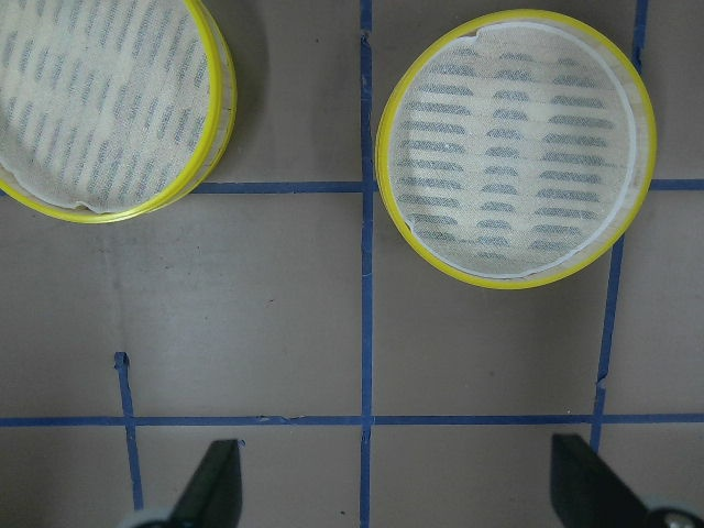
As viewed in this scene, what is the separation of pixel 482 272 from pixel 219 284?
9.73 inches

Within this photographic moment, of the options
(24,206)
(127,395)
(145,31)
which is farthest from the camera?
(127,395)

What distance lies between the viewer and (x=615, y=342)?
0.505 metres

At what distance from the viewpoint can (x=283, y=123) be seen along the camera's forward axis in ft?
1.509

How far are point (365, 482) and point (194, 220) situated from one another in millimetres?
322

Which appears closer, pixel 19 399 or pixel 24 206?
pixel 24 206

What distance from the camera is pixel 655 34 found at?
0.441 metres

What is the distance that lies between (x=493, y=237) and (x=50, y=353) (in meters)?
0.446

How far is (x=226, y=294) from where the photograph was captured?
0.496 metres

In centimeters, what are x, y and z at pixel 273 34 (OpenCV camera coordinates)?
(-7.0, -19.9, 44.3)

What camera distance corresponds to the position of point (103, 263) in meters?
0.490

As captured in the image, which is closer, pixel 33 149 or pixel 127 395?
pixel 33 149

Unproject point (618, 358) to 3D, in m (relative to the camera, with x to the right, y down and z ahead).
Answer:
(0.263, 0.094, 0.508)

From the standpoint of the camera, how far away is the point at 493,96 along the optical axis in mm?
429

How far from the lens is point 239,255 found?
488 millimetres

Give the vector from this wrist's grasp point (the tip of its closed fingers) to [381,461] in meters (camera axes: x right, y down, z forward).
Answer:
(0.016, 0.149, 0.375)

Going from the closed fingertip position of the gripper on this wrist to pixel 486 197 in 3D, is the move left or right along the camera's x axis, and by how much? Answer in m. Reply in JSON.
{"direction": "right", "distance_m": 0.104}

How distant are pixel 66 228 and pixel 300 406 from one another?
11.20 inches

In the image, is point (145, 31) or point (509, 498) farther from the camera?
point (509, 498)

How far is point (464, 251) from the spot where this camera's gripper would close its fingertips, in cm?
31.6

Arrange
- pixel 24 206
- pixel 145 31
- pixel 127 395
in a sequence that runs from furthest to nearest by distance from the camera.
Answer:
pixel 127 395 → pixel 24 206 → pixel 145 31

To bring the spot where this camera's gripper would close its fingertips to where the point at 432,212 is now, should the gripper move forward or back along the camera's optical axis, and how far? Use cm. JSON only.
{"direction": "forward", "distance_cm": 28.9}

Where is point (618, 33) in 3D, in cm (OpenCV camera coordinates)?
(22.9, -20.0, 44.2)

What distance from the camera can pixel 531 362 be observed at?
510 mm

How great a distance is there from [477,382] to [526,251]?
14.6 cm

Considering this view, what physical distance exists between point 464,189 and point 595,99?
13.0cm

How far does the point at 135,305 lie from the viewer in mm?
499
